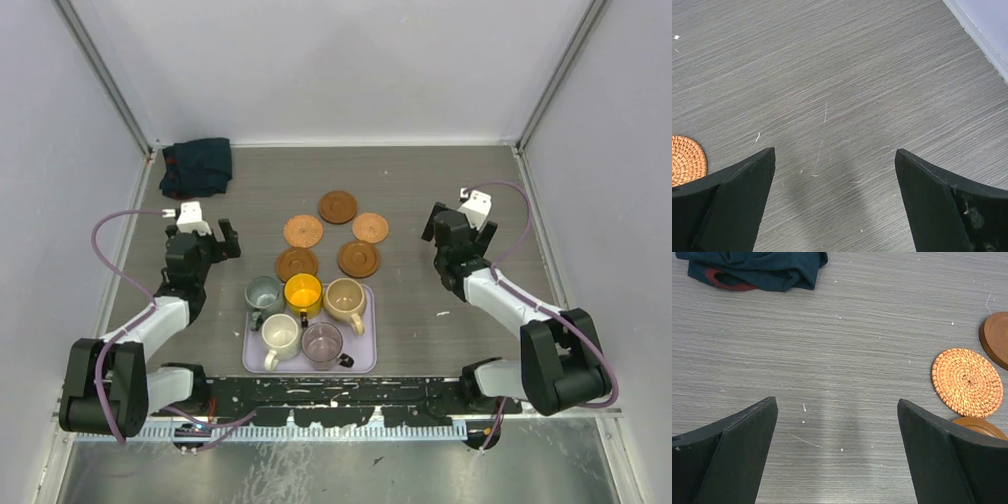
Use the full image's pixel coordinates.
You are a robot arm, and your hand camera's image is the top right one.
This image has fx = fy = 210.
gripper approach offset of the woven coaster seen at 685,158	2 in
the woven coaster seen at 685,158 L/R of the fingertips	left
